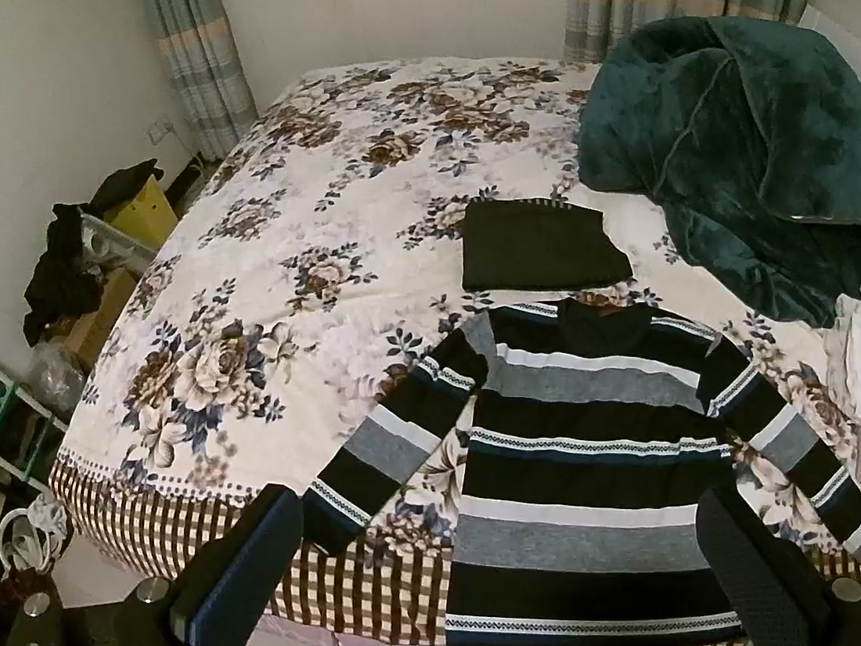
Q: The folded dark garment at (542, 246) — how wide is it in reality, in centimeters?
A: About 32.5 cm
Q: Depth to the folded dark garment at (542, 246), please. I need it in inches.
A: About 39.6 in
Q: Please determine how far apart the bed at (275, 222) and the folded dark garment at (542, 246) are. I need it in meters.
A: About 0.664 m
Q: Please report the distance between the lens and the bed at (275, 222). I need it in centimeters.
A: About 110.1 cm
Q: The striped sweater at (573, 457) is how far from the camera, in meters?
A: About 0.797 m
